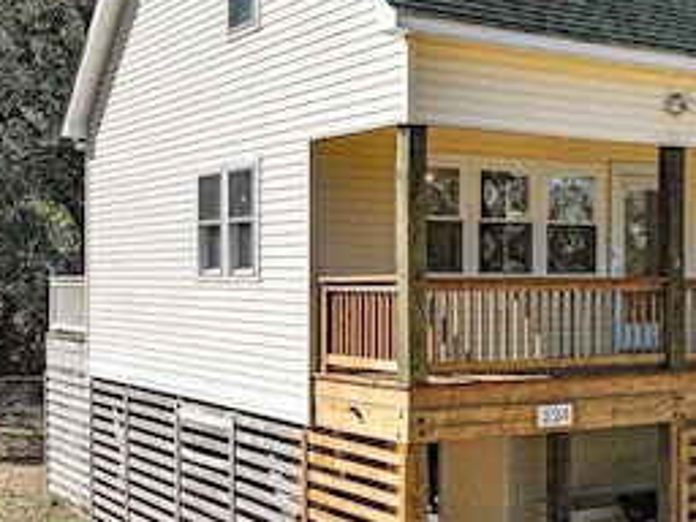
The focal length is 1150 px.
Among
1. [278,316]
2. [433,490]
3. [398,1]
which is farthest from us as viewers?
[433,490]

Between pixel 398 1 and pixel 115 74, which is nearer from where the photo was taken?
pixel 398 1

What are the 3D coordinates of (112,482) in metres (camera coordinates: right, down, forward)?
(-3.16, 3.04, 16.32)

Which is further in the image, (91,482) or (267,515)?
(91,482)

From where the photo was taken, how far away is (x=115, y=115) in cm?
1640

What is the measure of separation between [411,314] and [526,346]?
4.85 feet

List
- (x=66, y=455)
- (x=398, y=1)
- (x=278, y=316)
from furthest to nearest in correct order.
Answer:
(x=66, y=455), (x=278, y=316), (x=398, y=1)

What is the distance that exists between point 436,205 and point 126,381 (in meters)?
5.51

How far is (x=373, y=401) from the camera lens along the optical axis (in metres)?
9.96

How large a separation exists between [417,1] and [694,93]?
320 cm

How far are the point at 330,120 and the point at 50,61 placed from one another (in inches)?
496

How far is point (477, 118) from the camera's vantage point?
31.9 ft

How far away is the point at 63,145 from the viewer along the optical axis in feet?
71.6

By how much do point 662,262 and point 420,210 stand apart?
3026 millimetres

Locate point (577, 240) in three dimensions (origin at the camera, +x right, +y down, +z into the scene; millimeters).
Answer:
(2741, -247, 13498)

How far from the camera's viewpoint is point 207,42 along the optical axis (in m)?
13.4

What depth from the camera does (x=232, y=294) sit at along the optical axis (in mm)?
12780

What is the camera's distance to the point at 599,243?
13587mm

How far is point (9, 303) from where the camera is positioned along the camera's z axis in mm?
22897

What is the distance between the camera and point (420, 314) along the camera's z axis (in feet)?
31.3

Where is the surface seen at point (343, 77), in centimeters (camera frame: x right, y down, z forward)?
(-2, -163, 1035)

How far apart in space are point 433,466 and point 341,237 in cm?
398
